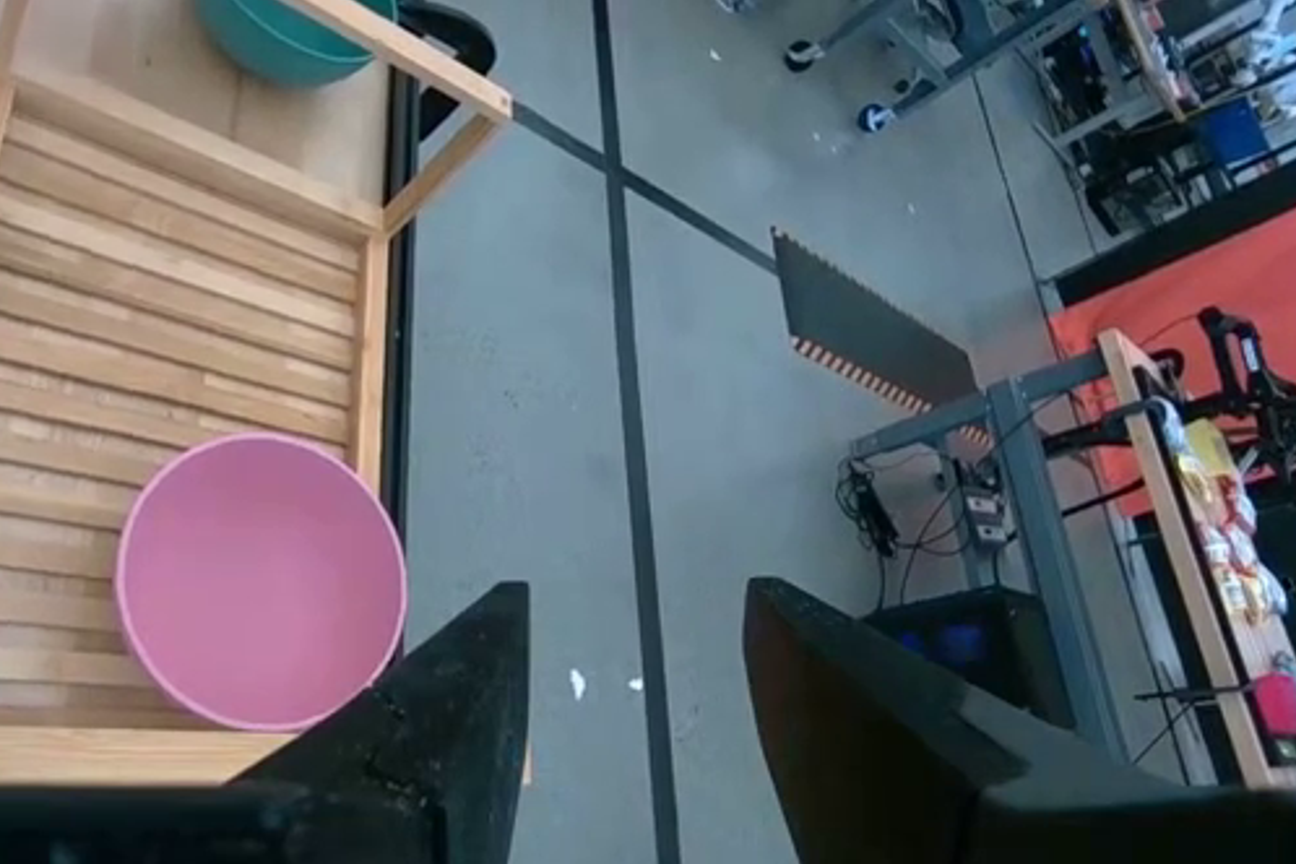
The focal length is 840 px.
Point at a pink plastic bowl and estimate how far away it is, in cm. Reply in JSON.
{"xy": [264, 558], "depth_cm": 47.4}
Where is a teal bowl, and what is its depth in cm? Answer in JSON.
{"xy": [279, 45], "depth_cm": 55.5}
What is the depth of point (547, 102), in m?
2.353
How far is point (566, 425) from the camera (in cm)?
197.1
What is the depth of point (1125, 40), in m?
6.085
